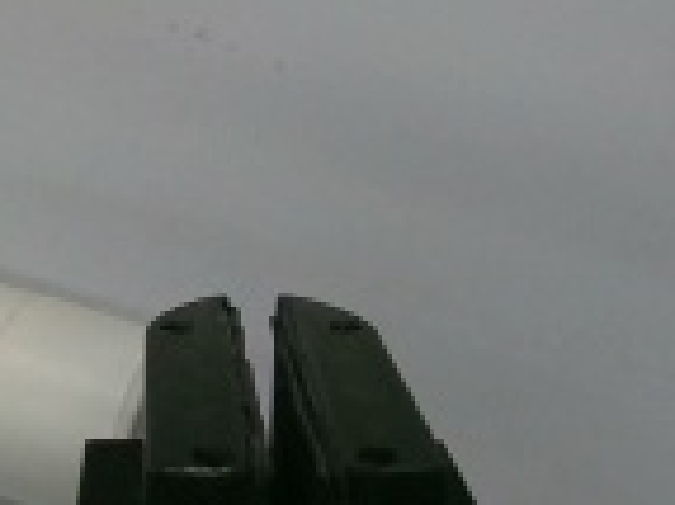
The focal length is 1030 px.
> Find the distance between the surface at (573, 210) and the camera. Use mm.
159 mm.
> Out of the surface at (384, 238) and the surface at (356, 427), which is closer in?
The surface at (356, 427).
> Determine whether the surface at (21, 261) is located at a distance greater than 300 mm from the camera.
No.
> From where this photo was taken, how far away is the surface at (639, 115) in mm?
171 mm.
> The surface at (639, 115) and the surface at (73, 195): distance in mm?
89 mm.
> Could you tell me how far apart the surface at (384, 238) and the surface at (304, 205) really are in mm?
13 mm.
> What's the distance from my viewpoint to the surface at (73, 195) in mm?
150 mm.
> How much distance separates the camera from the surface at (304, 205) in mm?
153 mm.
